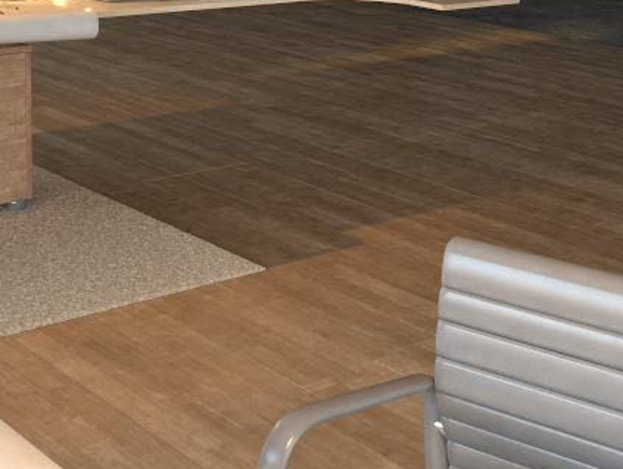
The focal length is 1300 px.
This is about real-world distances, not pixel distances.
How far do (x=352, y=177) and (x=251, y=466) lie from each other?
2.27 metres

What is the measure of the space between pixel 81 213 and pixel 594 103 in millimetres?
2875

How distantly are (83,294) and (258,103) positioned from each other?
2593 millimetres

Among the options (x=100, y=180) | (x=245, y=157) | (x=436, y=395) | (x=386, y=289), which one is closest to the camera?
(x=436, y=395)

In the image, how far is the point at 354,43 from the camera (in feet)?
26.0

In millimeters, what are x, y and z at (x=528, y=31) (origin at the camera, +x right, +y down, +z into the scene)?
(1436, -1333, 8511)

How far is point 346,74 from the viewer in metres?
6.97

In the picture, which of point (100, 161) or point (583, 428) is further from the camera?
point (100, 161)

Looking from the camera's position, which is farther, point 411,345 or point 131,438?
point 411,345

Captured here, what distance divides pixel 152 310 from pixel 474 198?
1499 millimetres

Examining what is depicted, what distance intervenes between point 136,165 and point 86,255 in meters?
1.08

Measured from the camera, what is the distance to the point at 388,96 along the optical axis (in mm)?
6427

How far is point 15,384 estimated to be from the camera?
3.23m

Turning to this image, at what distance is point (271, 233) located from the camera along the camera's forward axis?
433 centimetres

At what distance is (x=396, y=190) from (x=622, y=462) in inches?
135

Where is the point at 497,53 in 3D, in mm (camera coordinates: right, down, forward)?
(1102, -1065, 7664)

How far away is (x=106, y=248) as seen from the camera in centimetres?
416

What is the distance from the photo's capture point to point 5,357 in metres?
3.38

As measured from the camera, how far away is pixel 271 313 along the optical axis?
144 inches

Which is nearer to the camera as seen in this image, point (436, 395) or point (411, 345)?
point (436, 395)

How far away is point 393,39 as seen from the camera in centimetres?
812

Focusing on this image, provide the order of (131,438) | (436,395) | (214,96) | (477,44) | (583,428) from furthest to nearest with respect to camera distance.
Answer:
(477,44) → (214,96) → (131,438) → (436,395) → (583,428)

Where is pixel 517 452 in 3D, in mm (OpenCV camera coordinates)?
(234, 243, 1507)
